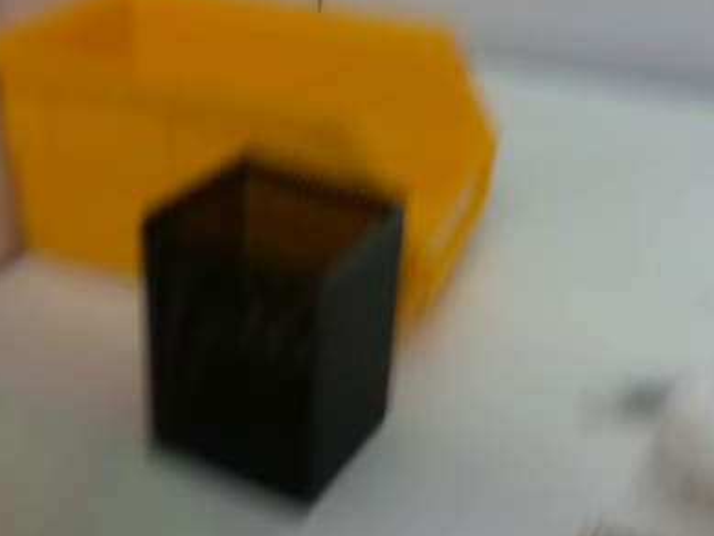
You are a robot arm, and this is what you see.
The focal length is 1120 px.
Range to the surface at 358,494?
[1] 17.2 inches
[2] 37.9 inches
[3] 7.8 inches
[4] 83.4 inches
[1] 17.2 inches
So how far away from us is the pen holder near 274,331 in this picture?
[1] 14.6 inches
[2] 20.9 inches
[1] 14.6 inches
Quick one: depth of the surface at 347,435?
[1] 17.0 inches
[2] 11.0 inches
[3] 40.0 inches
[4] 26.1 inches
[1] 17.0 inches
